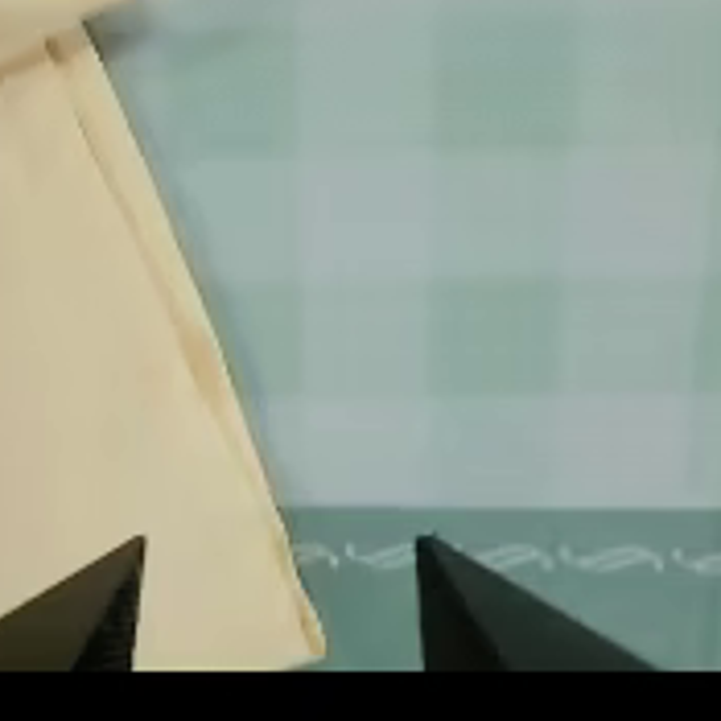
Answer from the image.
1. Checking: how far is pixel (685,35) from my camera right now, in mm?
297 mm.
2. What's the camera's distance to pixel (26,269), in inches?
Depth: 12.4 in.
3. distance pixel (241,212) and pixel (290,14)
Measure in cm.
Roughly 6.3 cm.
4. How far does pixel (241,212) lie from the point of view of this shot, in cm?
Close to 30.8 cm.
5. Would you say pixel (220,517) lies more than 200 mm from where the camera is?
Yes.
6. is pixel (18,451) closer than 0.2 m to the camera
No.
